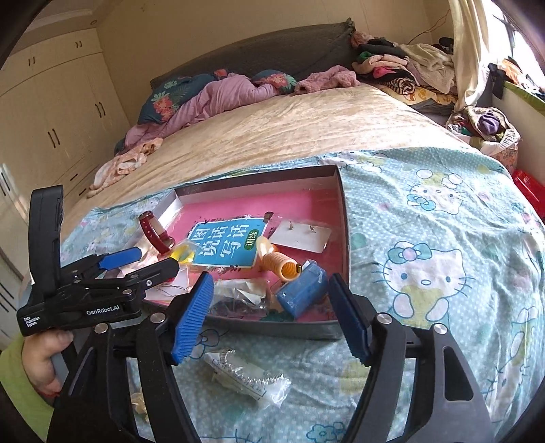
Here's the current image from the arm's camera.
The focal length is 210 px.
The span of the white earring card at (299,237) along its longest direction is 6 centimeters.
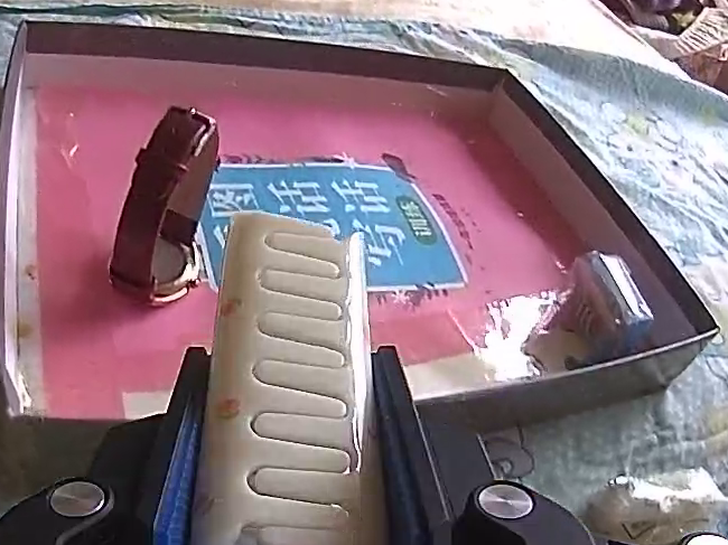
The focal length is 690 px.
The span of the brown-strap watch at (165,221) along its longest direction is 7 centimeters.
